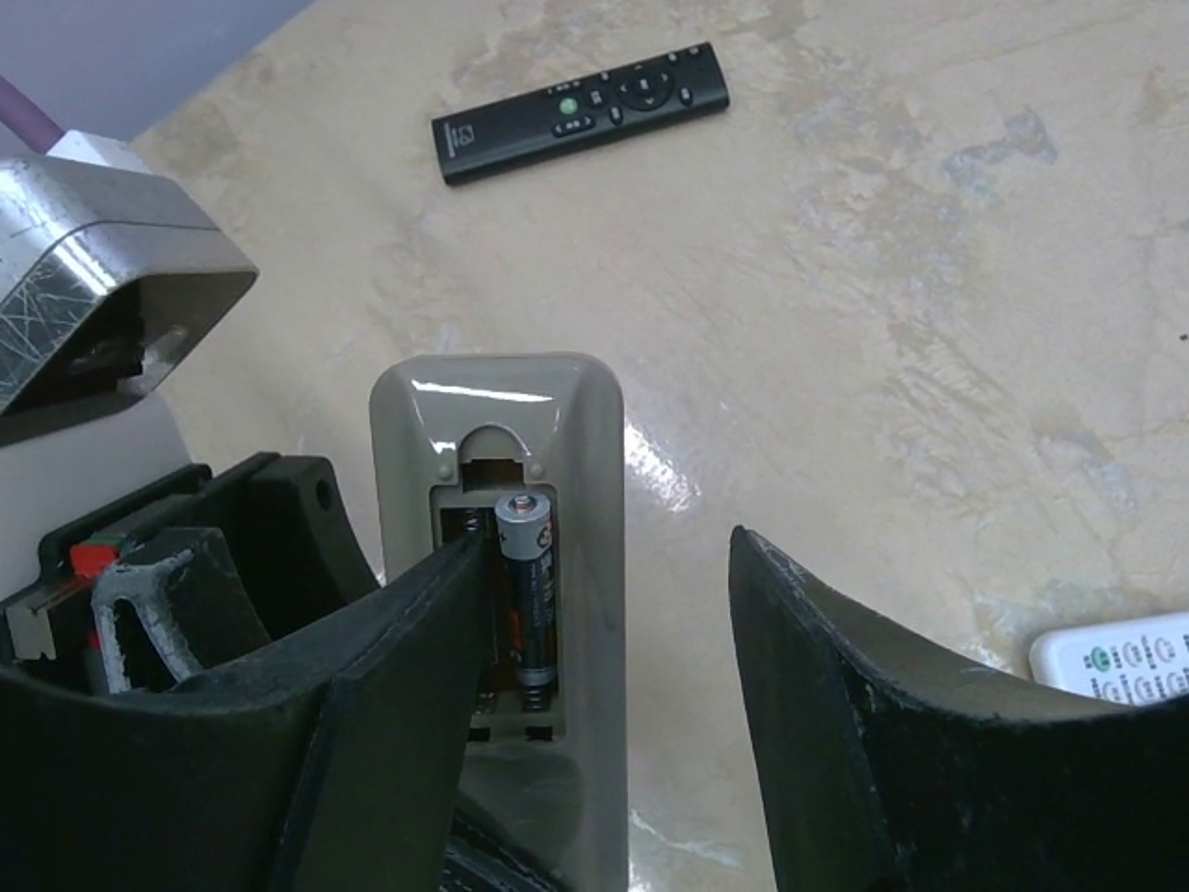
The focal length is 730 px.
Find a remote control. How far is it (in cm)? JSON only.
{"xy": [662, 91], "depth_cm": 36.5}
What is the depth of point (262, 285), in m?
0.38
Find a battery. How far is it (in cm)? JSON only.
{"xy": [526, 511], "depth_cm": 13.6}
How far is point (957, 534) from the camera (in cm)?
30.6
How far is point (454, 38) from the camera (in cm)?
40.8
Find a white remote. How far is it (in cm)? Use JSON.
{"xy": [1134, 660], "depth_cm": 26.5}
